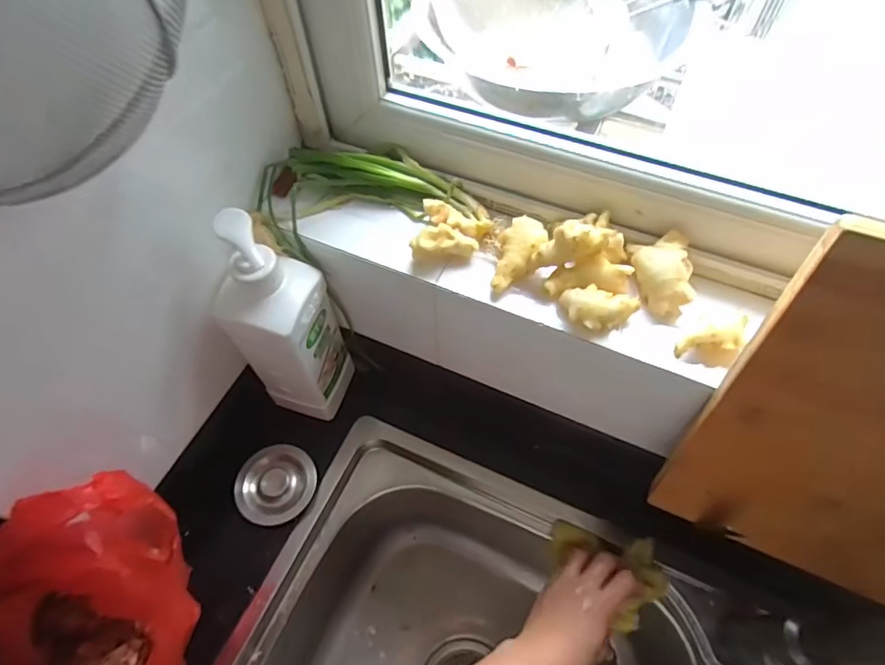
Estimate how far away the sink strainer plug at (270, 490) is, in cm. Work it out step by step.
Edges: (234, 485), (317, 485)
Physical span ≈ 9.0 cm
Span in the image = 317 − 234 = 83 px
Focal length ≈ 520 px
Distance from the camera = focal length × physical span ÷ span in the image = 520 × 9.0 ÷ 83 = 56.4 cm
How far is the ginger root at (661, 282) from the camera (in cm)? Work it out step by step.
Edges: (650, 244), (673, 322)
Physical span ≈ 6.4 cm
Span in the image = √((673 − 650)² + (322 − 244)²) = 81 px
Distance from the camera = focal length × physical span ÷ span in the image = 520 × 6.4 ÷ 81 = 41.1 cm
